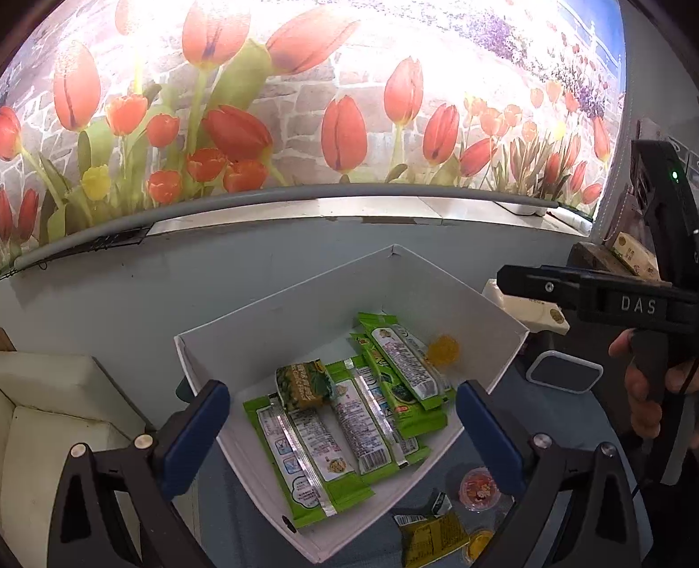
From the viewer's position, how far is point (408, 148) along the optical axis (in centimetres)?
34.7

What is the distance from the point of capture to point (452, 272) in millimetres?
510

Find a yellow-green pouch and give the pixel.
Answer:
[432,541]

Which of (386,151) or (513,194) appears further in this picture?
(513,194)

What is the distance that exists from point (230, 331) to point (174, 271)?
0.23m

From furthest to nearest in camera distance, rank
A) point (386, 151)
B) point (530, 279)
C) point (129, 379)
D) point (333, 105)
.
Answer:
point (129, 379) > point (386, 151) > point (333, 105) > point (530, 279)

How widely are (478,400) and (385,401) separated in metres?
0.21

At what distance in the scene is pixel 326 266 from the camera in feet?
1.46

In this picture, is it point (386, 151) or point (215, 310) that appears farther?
point (215, 310)

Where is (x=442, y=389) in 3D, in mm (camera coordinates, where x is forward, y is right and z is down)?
(295, 110, 122)

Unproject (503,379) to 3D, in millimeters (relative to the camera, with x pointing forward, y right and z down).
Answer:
(335, 223, 134)

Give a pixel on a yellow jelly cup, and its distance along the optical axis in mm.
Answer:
[444, 349], 334 mm

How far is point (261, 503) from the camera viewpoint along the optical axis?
4.51 inches

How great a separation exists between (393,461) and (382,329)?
0.546ft

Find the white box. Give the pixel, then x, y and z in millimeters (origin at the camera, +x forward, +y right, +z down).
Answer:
(242,326), at (249, -103, 40)

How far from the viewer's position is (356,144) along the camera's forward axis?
324mm

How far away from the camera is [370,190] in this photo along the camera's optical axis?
1.185 ft

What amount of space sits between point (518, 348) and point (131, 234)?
532 mm

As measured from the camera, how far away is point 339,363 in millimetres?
327

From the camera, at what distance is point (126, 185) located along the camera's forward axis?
0.25 m

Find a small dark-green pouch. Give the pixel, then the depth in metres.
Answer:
(305, 385), 0.275 metres
